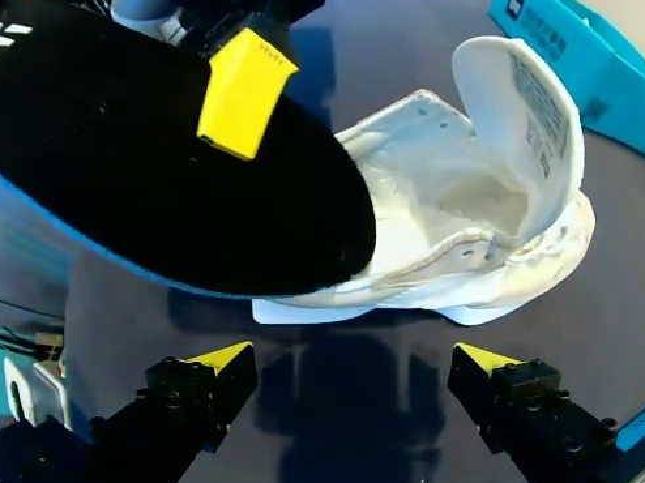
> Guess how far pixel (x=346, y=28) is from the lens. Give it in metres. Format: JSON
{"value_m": 0.333}
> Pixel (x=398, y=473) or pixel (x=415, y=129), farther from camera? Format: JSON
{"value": "pixel (x=398, y=473)"}
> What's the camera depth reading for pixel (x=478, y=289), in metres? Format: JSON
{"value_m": 0.138}
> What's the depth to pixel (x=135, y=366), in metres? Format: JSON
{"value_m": 0.194}
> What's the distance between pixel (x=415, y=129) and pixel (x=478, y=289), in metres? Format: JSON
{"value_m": 0.096}
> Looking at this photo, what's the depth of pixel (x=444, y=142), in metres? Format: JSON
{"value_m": 0.123}
